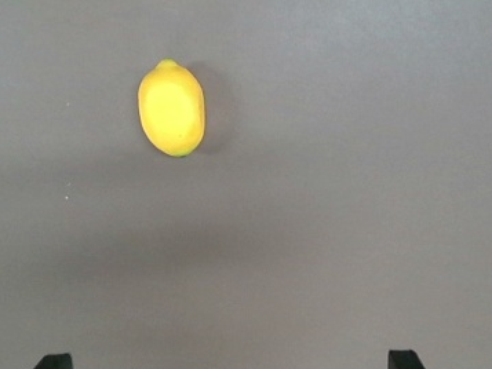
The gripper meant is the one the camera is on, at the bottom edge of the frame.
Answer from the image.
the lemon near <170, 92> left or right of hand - Left.
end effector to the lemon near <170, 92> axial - 0.33 m.
